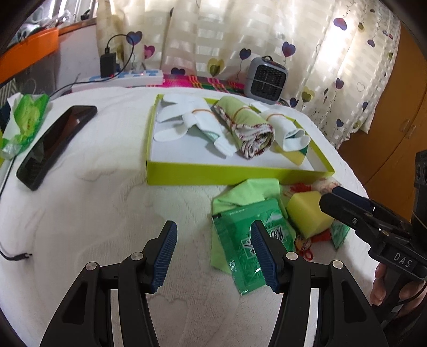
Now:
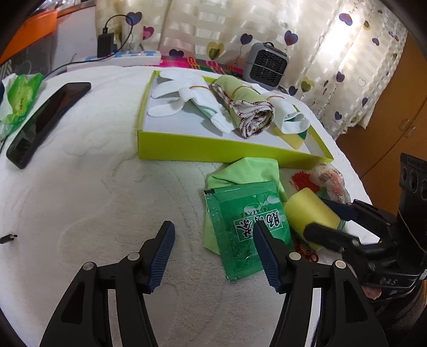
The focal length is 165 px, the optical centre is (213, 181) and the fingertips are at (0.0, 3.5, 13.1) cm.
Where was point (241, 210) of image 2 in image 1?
[247, 230]
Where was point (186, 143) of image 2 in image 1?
[192, 171]
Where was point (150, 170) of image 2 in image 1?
[159, 195]
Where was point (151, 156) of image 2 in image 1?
[159, 182]
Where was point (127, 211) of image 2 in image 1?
[139, 234]
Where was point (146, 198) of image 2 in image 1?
[156, 221]
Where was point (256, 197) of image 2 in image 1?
[260, 216]
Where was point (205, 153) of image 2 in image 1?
[209, 178]
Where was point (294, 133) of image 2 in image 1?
[295, 150]
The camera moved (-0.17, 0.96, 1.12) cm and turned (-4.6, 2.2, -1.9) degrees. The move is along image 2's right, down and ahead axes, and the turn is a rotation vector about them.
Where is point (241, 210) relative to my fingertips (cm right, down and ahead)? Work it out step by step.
Match in image 1: (247, 230)
Lens distortion: small
With the camera's turn undone = (247, 230) rotated by (4.6, -2.2, 1.9) degrees = (238, 217)
Disparity in y = 217 - 210 = 7 px, too small to triangulate
Estimated depth ≈ 13.6 cm
Right of the camera = (x - centre x) × depth / focal length = (241 - 213) × 13.6 / 165 = 2.3 cm
Down from the camera = (y - centre y) × depth / focal length = (210 - 181) × 13.6 / 165 = 2.4 cm
From the fingertips = (right, down, depth) - fingertips = (2.3, 2.4, 13.6) - (0.0, 3.5, 13.1) = (2.3, -1.1, 0.5) cm
Between the fingers? maybe
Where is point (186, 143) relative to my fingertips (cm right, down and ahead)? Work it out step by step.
Match in image 1: (192, 171)
Lens distortion: small
With the camera's turn undone = (192, 171) rotated by (4.6, -2.2, 1.9) degrees = (186, 157)
Disparity in y = 157 - 143 = 14 px
Pixels from centre = 157 - 181 = -24 px
Depth = (focal length × move down - pixels from centre × move ahead) / disparity = (165 × 0.96 - (-24) × 1.12) / 14 = (158.4 - (-26.88)) / 14 = 185.28 / 14 = 13.2 cm
Right of the camera ≈ -2.2 cm
Down from the camera ≈ -3.2 cm
From the fingertips = (right, down, depth) - fingertips = (-2.2, -3.2, 13.2) - (0.0, 3.5, 13.1) = (-2.2, -6.7, 0.1) cm
Between the fingers? no
